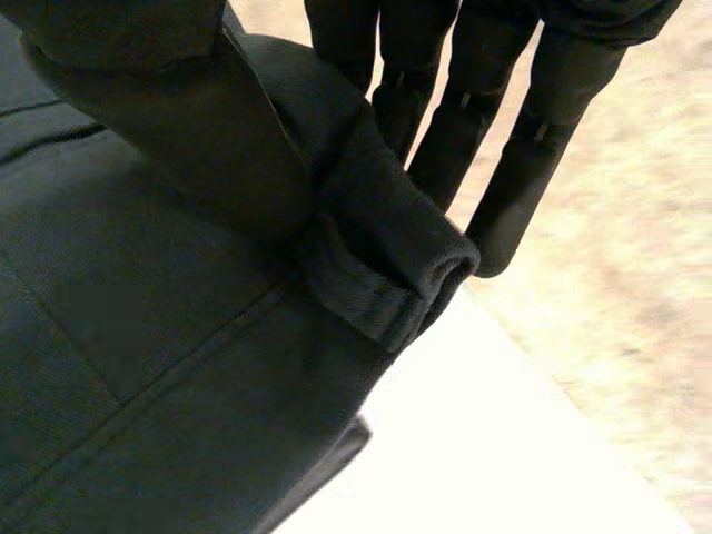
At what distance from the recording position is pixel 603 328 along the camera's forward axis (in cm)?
56.2

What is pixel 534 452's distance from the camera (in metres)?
0.418

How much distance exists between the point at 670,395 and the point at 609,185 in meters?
0.270

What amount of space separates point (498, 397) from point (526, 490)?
4.11 inches

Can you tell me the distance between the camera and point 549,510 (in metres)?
0.361

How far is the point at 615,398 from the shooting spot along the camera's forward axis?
563 mm

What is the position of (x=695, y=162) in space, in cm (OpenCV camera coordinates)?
(39.6, -11.6, 49.9)

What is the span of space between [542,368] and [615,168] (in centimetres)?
27.8

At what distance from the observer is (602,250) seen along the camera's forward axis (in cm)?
55.3

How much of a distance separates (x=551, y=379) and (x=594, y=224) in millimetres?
218

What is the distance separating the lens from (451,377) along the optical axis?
0.418 meters

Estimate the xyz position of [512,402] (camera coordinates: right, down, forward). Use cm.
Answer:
(17.3, 15.0, 47.1)

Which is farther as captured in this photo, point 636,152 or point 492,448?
point 636,152

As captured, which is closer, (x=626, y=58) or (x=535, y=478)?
(x=535, y=478)

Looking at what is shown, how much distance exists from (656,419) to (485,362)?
0.247 m

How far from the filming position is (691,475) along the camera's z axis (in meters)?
0.533

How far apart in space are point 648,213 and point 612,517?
0.342 meters

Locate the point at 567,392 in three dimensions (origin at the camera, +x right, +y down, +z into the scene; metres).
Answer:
(0.293, 0.175, 0.591)

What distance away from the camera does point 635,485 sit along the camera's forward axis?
0.529 m

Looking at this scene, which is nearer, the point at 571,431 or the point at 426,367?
the point at 426,367

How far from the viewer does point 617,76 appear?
525 mm
